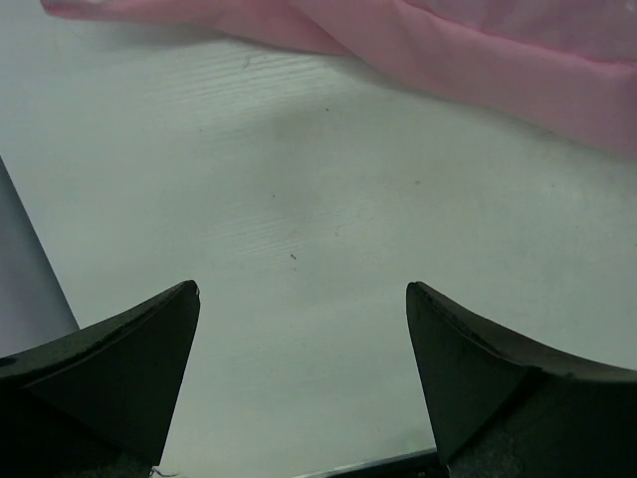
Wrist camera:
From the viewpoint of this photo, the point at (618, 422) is 4.8 cm away.
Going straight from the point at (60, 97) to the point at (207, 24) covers 10.9 cm.
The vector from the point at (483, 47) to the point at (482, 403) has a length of 24.3 cm.
